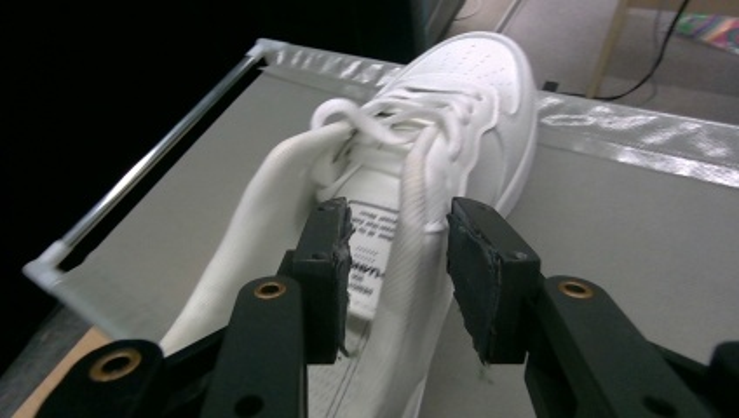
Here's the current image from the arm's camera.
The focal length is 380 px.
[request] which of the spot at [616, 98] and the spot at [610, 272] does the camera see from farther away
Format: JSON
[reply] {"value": "spot at [616, 98]"}
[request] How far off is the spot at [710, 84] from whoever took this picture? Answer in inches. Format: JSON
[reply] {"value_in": 50.5}
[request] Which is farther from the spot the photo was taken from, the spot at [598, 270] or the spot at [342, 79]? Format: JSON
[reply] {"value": "spot at [342, 79]"}
